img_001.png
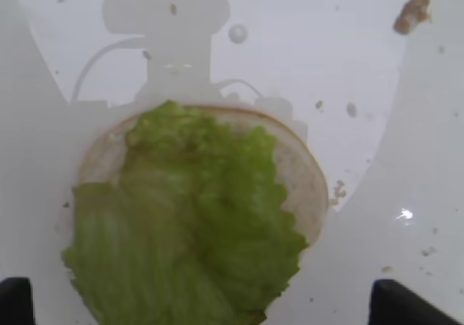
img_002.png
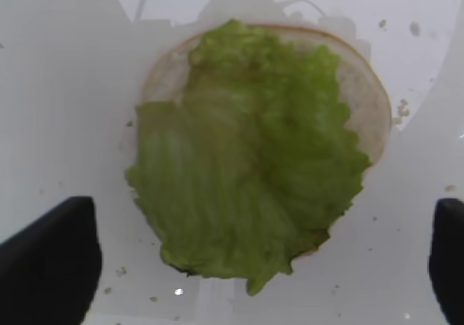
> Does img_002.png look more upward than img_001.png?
no
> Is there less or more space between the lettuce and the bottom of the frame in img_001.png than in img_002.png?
less
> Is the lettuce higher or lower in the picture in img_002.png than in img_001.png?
higher
